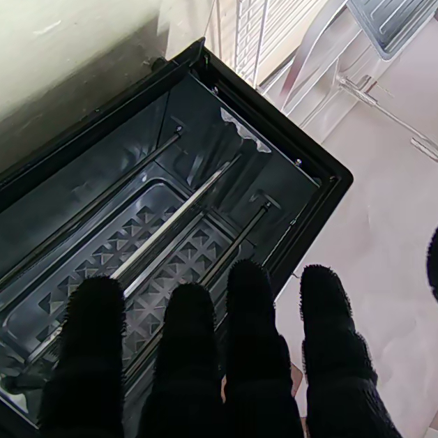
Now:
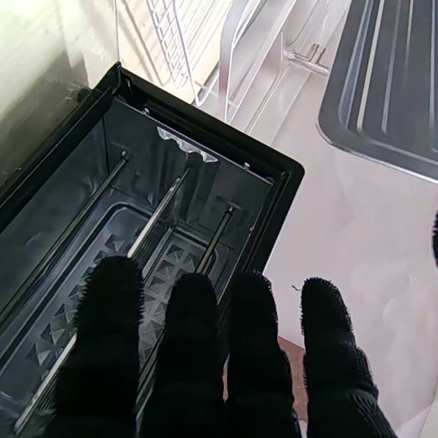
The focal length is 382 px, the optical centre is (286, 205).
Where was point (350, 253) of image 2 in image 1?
[362, 282]
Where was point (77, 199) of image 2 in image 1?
[119, 165]
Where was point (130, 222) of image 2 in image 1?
[163, 199]
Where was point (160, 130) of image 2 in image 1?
[223, 111]
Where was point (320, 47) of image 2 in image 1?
[372, 79]
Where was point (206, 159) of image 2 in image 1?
[259, 148]
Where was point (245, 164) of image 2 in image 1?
[297, 161]
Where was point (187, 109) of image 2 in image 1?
[254, 96]
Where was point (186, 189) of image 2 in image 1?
[230, 176]
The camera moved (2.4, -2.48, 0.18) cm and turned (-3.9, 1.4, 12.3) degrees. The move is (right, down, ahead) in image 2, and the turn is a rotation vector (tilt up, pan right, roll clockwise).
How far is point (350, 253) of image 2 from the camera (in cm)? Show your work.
Match in image 1: (362, 282)
Lens distortion: small
Without the rotation = (362, 282) rotated by (3.9, -1.4, -12.3) degrees = (363, 239)
Parallax in y = 239 - 253 = -14 px
Pixels from centre = 239 - 205 = 34 px
Depth = (focal length * move down - pixels from centre * move ahead) / parallax = (382 * (-2.48) - 34 * 0.18) / (-14) = (-947.36 - 6.12) / (-14) = -953.48 / (-14) = 68.1 cm
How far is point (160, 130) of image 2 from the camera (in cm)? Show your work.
Match in image 1: (223, 111)
Lens distortion: small
Without the rotation = (223, 111) rotated by (3.9, -1.4, -12.3) degrees = (190, 100)
Parallax in x = 190 - 160 = 30 px
Pixels from centre = 190 - 286 = -96 px
Depth = (focal length * move right - pixels from centre * move ahead) / parallax = (382 * 2.4 - (-96) * 0.18) / 30 = (916.8 - (-17.28)) / 30 = 934.08 / 30 = 31.1 cm
